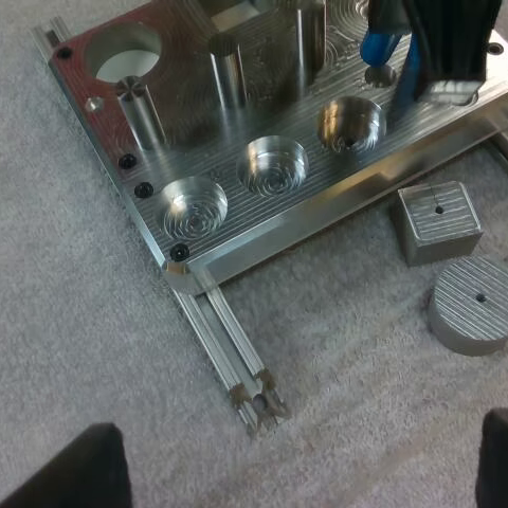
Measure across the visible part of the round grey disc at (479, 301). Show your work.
Physical size ~ 5.2 cm
Edges: (462, 354), (492, 262)
Size in pixels = sqrt((492 - 462)**2 + (354 - 262)**2) = 97 px
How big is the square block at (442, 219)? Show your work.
Physical size ~ 4.3 cm
Edges: (397, 229), (475, 213)
Size in pixels = sqrt((475 - 397)**2 + (229 - 213)**2) = 80 px
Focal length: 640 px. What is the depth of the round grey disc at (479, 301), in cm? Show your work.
Depth = focal length * physical size / size in pixels = 640 * 5.2 / 97 = 34.3 cm
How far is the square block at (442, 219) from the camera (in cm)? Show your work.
Depth = focal length * physical size / size in pixels = 640 * 4.3 / 80 = 34.4 cm
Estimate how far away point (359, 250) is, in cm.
38.3
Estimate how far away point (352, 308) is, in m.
0.368
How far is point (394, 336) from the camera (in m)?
0.360
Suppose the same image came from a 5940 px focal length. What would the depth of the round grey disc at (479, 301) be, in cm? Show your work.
Depth = focal length * physical size / size in pixels = 5940 * 5.2 / 97 = 318.4 cm
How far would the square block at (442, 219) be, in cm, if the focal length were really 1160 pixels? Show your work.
Depth = focal length * physical size / size in pixels = 1160 * 4.3 / 80 = 62.4 cm
